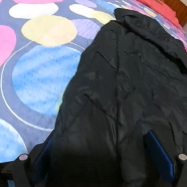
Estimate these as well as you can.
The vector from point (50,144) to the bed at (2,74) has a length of ten centimetres.
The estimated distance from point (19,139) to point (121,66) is fourteen centimetres.
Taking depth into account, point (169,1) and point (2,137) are two hundred ten centimetres apart.
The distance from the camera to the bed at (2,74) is twelve centimetres.
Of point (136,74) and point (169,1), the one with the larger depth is point (169,1).
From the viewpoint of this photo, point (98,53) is fifteen centimetres away.
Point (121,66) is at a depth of fifteen centimetres.
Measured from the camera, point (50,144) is nine centimetres away.
